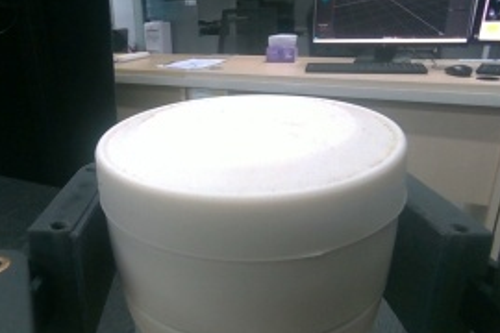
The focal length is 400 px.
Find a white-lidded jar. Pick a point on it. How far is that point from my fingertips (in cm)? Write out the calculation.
Where the fingertips would meet: at (233, 181), depth: about 11.2 cm
White-lidded jar: at (252, 189), depth: about 6.0 cm
Forward = object depth - fingertip depth = 6.0 - 11.2 = -5.2 cm
Right of the fingertips: about -0.1 cm
Down from the fingertips: about -0.2 cm
Distance = sqrt(forward^2 + right^2 + down^2) = sqrt((-5.2)^2 + (-0.1)^2 + (-0.2)^2) = 5.2 cm
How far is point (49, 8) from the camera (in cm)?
131.5
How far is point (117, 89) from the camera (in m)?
1.957
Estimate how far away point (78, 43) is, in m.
1.323
